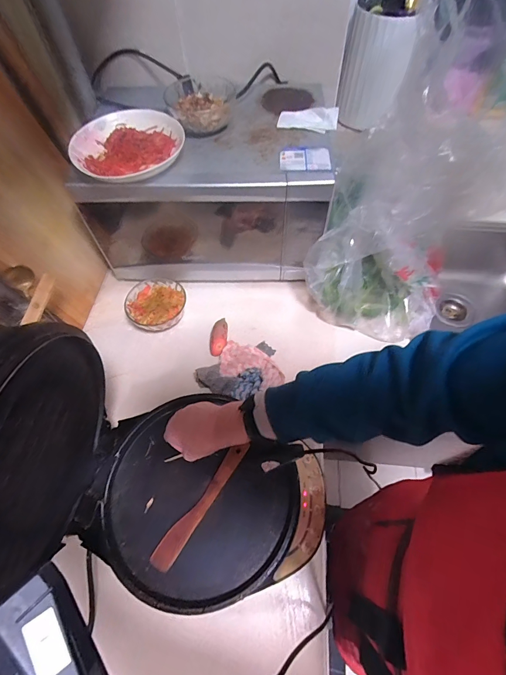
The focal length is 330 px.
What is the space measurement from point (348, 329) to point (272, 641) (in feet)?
1.711

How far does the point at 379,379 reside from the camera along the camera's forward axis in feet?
1.100

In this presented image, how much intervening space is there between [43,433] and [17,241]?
40.6 centimetres

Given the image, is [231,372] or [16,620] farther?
[231,372]

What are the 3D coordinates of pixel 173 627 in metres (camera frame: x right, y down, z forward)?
(-0.112, 0.409, 0.464)

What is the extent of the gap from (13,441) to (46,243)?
1.537 feet

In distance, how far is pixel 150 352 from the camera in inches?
27.02

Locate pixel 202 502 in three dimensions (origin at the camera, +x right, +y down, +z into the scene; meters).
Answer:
(-0.073, 0.241, 0.480)

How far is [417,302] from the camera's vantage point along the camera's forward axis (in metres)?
0.663

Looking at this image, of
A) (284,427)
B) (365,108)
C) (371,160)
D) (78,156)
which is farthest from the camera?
(365,108)

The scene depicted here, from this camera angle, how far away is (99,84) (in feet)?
2.334

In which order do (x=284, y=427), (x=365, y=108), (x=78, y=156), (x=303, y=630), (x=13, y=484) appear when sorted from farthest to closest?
(x=365, y=108) → (x=78, y=156) → (x=303, y=630) → (x=284, y=427) → (x=13, y=484)

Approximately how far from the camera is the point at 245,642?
17.53 inches

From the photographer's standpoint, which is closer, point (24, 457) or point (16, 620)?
point (16, 620)

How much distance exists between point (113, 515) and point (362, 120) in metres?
1.042

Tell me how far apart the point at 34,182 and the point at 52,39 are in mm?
242

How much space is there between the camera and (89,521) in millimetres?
458

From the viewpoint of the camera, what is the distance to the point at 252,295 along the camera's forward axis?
76.0 centimetres

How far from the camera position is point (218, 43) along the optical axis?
661 millimetres

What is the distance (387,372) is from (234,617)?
40.7 cm

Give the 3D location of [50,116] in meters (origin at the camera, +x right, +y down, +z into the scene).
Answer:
(-0.400, -0.436, 0.650)

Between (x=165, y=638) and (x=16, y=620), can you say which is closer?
(x=16, y=620)

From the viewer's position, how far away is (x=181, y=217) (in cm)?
80.0
